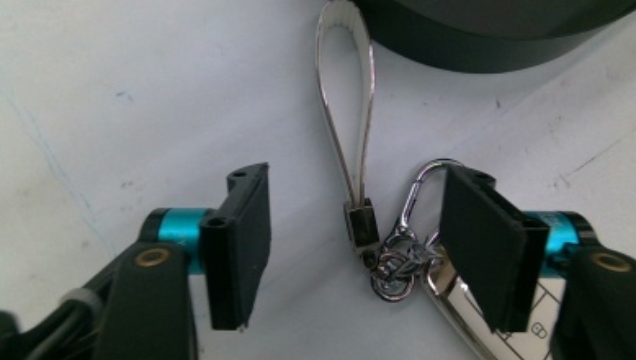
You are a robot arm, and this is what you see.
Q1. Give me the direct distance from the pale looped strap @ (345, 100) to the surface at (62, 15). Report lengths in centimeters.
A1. approx 11.8 cm

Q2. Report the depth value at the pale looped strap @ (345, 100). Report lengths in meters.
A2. It's 0.138 m away.

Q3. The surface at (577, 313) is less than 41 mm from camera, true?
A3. No

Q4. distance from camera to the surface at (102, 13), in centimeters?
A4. Somewhere near 14.0 cm.

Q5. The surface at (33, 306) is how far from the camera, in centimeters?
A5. Approximately 13.0 cm.

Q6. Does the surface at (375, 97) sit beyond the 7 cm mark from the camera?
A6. Yes

